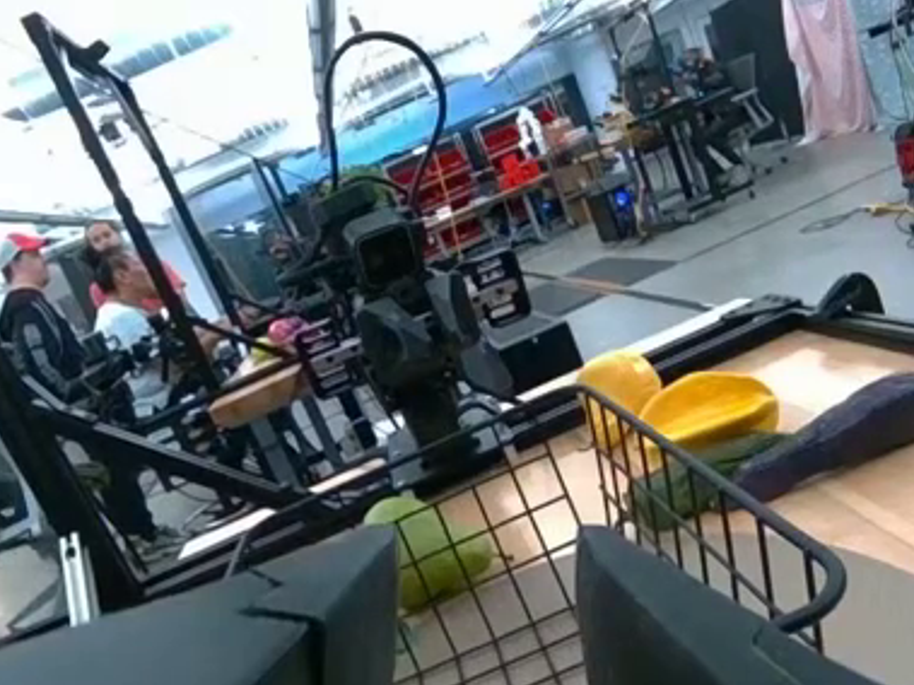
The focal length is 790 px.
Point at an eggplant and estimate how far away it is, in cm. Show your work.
Pixel: (895, 411)
Edge pixels: (834, 408), (857, 464)
Span in pixels = √((857 - 834)² + (464 - 408)²) = 61 px
True span ≈ 3.7 cm
Depth = focal length × true span / span in pixels = 790 × 3.7 / 61 = 47.9 cm
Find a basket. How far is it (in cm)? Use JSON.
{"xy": [505, 625], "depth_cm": 48.0}
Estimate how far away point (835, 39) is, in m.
4.649
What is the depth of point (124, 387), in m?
2.068
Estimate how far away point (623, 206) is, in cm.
500.2
